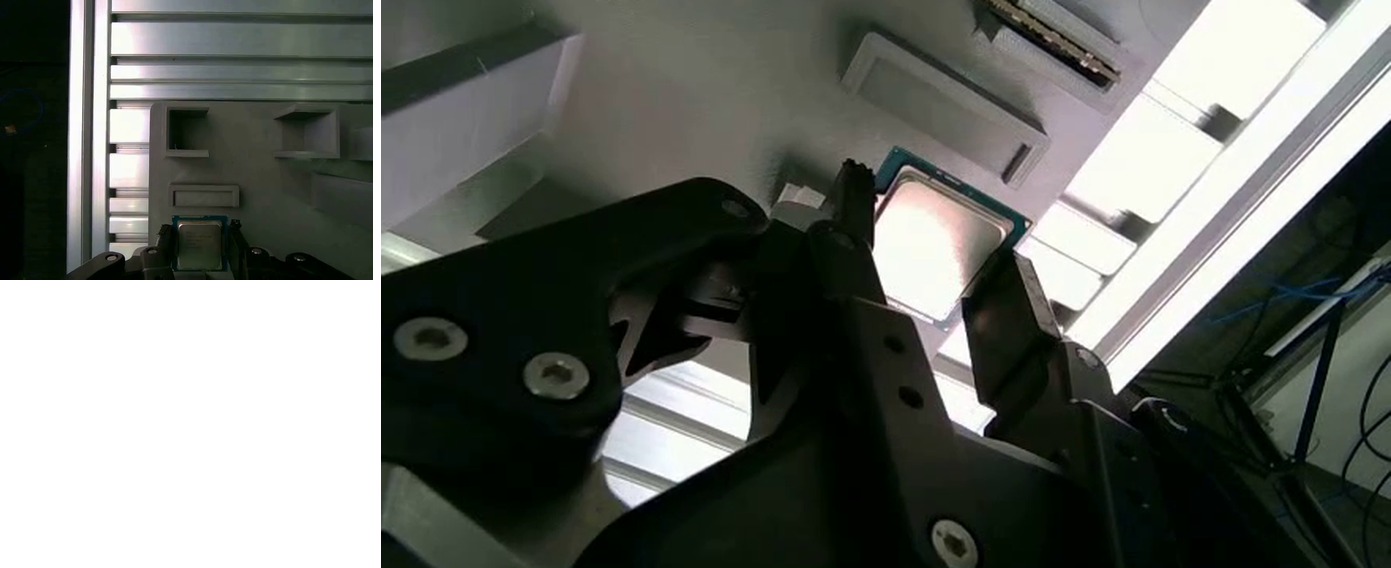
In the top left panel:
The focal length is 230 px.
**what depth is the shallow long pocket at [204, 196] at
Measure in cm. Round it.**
19

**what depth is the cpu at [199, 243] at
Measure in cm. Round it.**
15

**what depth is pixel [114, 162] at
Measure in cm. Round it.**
21

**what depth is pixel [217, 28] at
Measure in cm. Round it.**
21

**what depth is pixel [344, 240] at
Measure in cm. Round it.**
20

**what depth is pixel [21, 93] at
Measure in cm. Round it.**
106

